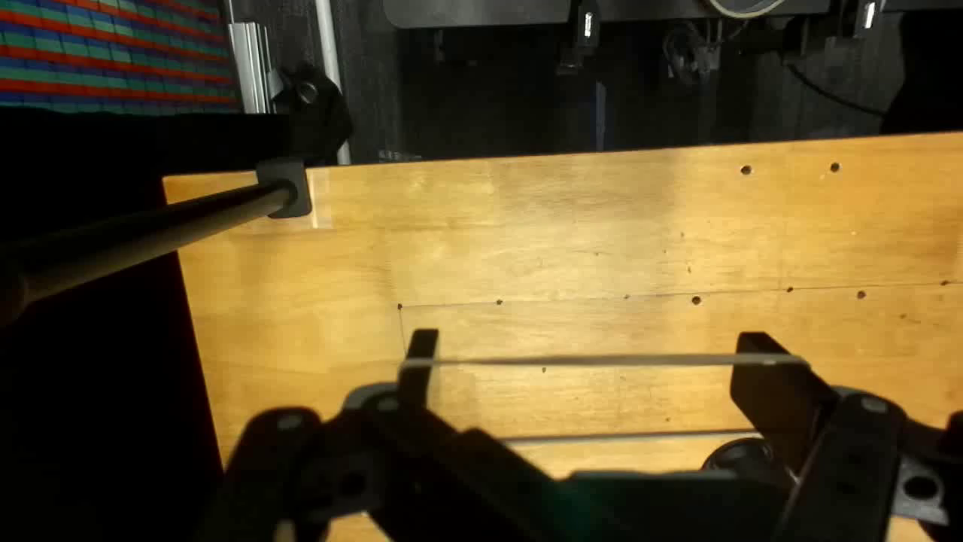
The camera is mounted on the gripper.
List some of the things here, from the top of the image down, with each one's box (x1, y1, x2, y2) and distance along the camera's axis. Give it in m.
- white pole: [316, 0, 351, 165], 1.295 m
- black metal pole: [0, 180, 298, 326], 0.248 m
- black round object: [702, 437, 794, 487], 0.576 m

